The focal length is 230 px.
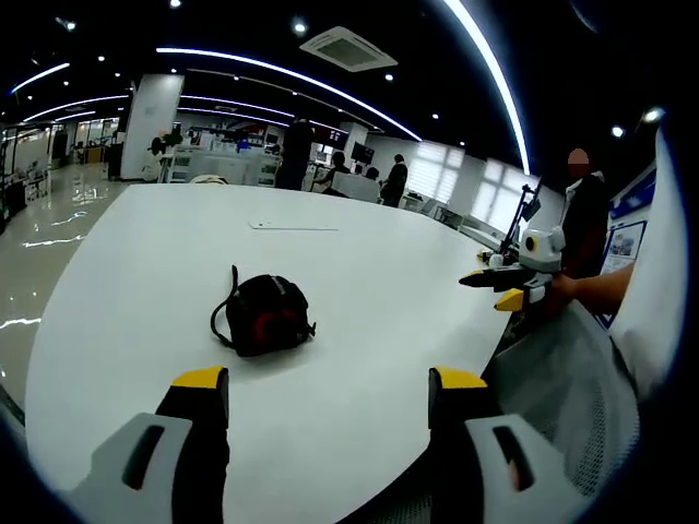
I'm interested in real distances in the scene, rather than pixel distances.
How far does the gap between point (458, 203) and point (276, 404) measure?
6.46 meters

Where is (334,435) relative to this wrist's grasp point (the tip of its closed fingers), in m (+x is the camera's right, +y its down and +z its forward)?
(-0.009, 0.098, 0.057)

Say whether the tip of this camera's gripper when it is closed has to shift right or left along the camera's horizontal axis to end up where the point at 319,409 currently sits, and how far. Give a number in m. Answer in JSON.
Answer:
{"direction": "left", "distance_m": 0.024}

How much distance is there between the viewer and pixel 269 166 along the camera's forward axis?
3065 millimetres

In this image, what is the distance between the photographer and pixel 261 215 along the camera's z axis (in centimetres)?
67.6

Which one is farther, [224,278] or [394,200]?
[394,200]

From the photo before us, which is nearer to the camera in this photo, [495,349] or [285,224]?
[495,349]

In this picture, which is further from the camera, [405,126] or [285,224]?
[405,126]

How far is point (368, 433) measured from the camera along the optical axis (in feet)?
0.59

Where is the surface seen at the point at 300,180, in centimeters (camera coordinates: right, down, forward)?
(-55.8, -121.6, 303.2)

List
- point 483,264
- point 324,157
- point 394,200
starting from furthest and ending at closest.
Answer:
1. point 394,200
2. point 324,157
3. point 483,264

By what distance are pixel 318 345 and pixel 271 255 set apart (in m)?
0.24

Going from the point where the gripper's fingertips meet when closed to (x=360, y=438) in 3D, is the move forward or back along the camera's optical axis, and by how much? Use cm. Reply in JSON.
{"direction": "forward", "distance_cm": 5.9}

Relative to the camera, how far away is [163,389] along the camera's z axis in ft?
0.48

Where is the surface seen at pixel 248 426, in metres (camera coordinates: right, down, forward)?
(-0.082, 0.141, 0.155)

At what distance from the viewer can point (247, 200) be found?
80.3cm

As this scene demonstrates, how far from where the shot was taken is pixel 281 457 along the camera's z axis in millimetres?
138

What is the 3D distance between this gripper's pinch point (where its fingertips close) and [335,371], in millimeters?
145

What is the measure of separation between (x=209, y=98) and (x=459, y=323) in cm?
731.8

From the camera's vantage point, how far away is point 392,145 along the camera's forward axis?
6.71 metres

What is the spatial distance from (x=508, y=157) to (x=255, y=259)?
6.62 m

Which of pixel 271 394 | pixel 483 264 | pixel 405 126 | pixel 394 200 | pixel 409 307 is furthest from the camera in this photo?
pixel 405 126

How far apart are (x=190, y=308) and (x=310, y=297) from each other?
188mm

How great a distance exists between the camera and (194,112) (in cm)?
450.6

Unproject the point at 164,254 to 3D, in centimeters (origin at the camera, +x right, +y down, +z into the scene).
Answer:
(-32.7, -2.3, 33.4)

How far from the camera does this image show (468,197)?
5266mm

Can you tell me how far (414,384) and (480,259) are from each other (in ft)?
3.60
